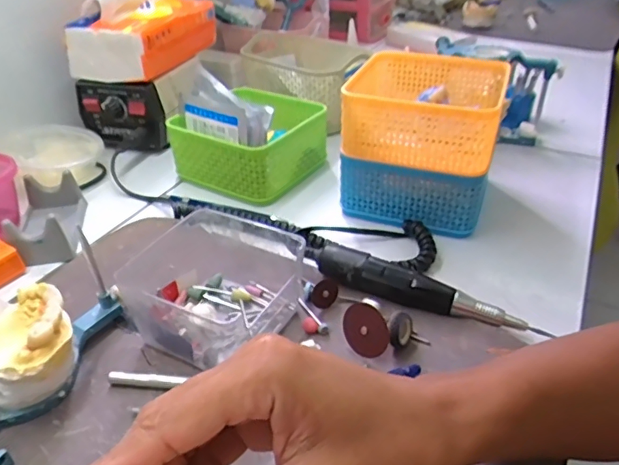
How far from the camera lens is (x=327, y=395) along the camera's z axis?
0.187 metres

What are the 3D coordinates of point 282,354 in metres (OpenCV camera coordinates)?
(-0.010, 0.046, 0.190)

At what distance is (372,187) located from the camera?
46.0 centimetres

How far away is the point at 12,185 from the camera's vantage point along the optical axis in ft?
1.552

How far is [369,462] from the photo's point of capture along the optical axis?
0.184 m

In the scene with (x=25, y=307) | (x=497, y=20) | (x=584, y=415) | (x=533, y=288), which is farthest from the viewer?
(x=497, y=20)

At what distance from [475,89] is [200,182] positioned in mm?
294

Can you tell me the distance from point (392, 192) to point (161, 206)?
0.755 feet

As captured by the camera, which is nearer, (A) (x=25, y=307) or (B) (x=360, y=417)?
(B) (x=360, y=417)

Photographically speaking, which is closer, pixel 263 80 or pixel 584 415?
pixel 584 415

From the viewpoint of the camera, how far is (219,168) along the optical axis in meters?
0.507

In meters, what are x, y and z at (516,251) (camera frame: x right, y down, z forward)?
(0.223, 0.021, 0.550)

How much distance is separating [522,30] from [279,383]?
1.187m

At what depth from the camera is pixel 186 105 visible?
518 mm

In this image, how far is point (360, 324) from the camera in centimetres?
34.4

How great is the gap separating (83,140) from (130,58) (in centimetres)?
10.3

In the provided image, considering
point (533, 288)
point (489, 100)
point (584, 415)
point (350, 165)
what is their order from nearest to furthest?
1. point (584, 415)
2. point (350, 165)
3. point (489, 100)
4. point (533, 288)

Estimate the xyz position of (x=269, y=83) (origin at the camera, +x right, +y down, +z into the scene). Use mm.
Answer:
(-50, -191, 653)

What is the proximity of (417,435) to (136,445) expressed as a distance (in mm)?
103

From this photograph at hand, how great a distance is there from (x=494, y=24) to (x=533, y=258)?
743 mm

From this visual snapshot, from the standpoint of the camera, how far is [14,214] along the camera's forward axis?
1.589 ft

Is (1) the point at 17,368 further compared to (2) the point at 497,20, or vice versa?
(2) the point at 497,20

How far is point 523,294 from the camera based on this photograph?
24.10 inches
